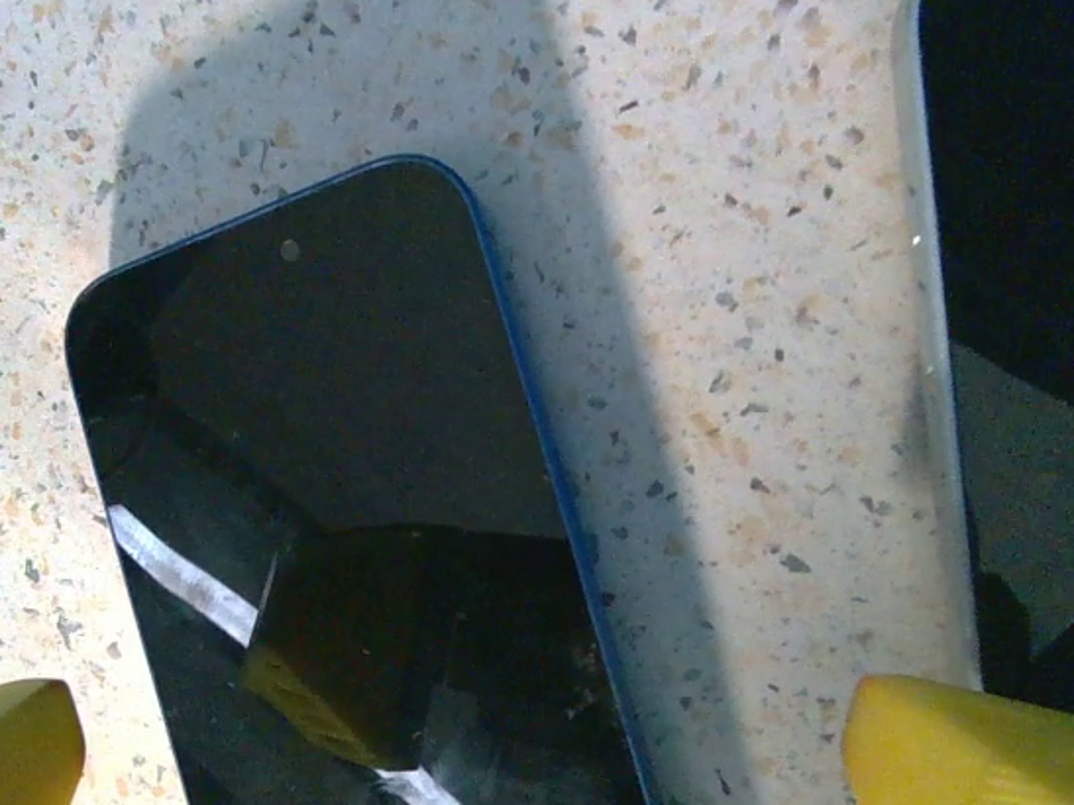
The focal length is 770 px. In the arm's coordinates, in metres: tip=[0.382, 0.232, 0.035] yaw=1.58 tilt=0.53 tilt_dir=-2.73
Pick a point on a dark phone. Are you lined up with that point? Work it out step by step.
Dark phone: at (370, 544)
Going straight down, the gripper lands at: (485, 676)
Offset right in the image ≈ -0.018 m
Offset up in the image ≈ 0.018 m
Image right, in the arm's axes = (cos(yaw), sin(yaw)) = (cos(1.58), sin(1.58)) = (-0.009, 1.000)
Image up, in the arm's axes = (-sin(yaw), cos(yaw)) = (-1.000, -0.009)
Move = offset right × image right + offset up × image up = -0.018 × (-0.009, 1.000) + 0.018 × (-1.000, -0.009) = (-0.018, -0.018) m
Goal = tip + move = (0.382, 0.232) + (-0.018, -0.018) = (0.364, 0.214) m
Distance to move = √((-0.018)² + (-0.018)²) = 0.025 m
Lined up (within 0.02 m)? 0.025 ≥ 0.02, so no
